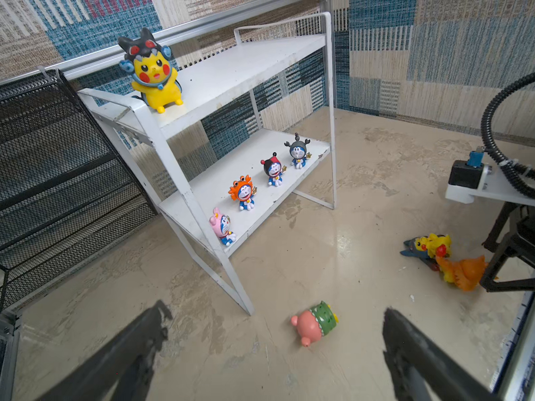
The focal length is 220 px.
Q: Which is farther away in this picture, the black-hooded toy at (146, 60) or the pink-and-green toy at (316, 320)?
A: The pink-and-green toy.
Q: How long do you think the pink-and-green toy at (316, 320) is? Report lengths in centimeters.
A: About 6 centimeters.
